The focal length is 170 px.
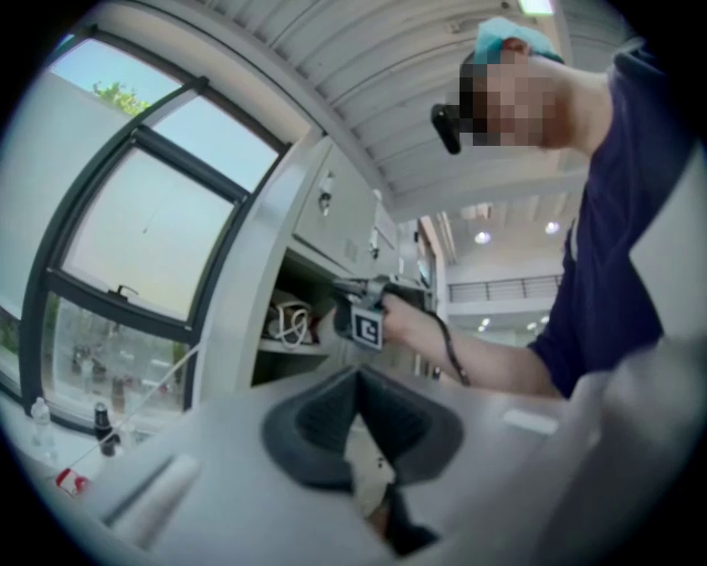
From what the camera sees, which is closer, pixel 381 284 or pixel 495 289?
pixel 381 284

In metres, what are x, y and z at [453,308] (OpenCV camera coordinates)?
(3.636, 0.934, 5.525)

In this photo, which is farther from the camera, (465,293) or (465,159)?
(465,293)

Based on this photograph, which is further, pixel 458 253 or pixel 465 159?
pixel 458 253

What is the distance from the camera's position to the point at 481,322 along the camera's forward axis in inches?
203.91

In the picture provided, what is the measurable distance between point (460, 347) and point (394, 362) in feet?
0.830

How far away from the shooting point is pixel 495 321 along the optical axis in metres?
4.886

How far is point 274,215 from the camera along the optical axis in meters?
0.410

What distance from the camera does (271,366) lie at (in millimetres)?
666

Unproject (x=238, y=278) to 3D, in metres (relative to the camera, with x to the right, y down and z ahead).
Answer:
(-0.328, -0.016, 0.417)

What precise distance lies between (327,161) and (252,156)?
0.950 metres

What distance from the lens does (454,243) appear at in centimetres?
550.2

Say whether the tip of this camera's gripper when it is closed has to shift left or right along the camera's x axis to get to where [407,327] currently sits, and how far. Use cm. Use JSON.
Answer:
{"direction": "right", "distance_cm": 6.6}

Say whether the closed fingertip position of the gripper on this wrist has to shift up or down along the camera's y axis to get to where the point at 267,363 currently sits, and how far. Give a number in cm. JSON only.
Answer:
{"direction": "down", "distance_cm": 30.5}

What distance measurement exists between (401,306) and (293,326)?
0.287 m

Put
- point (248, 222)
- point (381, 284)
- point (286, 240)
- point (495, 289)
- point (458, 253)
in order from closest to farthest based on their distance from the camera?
point (381, 284) → point (286, 240) → point (248, 222) → point (495, 289) → point (458, 253)

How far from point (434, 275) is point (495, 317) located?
2.709 meters

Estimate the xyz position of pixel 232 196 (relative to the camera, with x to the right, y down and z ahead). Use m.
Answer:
(-0.717, -0.517, 0.789)

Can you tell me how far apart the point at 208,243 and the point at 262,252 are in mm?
697

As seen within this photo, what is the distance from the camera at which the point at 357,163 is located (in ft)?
4.444

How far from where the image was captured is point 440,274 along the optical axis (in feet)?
18.004

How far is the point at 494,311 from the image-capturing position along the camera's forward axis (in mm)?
4682

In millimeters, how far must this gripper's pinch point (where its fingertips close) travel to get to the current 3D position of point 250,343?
253

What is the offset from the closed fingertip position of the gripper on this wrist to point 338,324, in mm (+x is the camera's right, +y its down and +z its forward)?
(-36, 20, 183)

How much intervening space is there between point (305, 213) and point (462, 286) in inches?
261.57

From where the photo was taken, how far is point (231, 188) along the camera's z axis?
773 mm

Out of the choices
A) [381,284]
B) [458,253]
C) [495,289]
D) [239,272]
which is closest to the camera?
[381,284]
